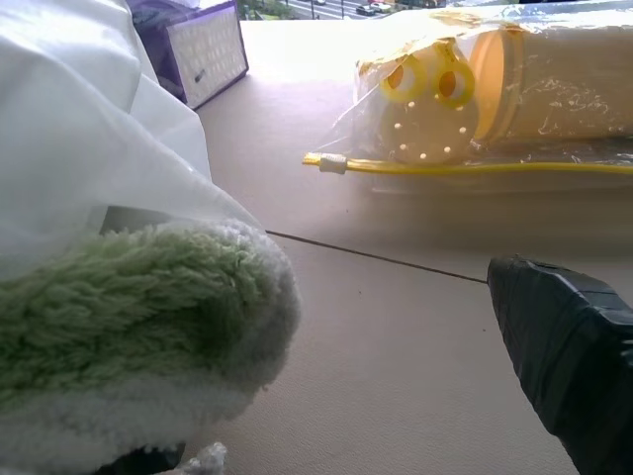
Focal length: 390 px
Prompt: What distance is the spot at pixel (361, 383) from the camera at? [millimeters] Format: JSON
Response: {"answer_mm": 126}

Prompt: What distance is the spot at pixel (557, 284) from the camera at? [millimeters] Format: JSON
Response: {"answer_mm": 71}

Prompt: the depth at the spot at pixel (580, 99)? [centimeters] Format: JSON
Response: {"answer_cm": 18.6}

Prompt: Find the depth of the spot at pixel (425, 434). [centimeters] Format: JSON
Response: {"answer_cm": 11.1}

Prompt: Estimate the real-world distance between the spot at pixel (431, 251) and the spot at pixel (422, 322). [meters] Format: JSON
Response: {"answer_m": 0.041}

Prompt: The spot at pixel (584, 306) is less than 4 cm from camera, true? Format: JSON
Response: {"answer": false}

